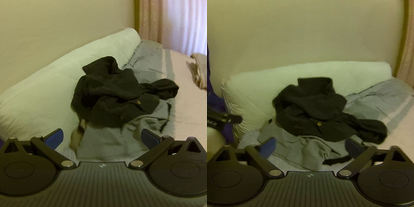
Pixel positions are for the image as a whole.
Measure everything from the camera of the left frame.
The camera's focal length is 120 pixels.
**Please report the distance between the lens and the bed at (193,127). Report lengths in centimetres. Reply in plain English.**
Along the camera's viewing axis, the bed at (193,127) is 46.1 centimetres out.

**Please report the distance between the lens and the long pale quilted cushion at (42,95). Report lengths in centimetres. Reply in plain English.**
Along the camera's viewing axis, the long pale quilted cushion at (42,95) is 29.3 centimetres out.

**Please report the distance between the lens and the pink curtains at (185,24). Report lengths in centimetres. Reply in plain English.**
Along the camera's viewing axis, the pink curtains at (185,24) is 111.6 centimetres out.

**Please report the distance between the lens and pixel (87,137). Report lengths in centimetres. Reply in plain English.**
Along the camera's viewing axis, pixel (87,137) is 34.9 centimetres out.

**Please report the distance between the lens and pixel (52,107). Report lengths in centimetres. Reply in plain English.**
Along the camera's viewing axis, pixel (52,107) is 31.1 centimetres out.

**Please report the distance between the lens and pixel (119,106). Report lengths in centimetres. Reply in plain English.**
Along the camera's viewing axis, pixel (119,106) is 37.3 centimetres out.

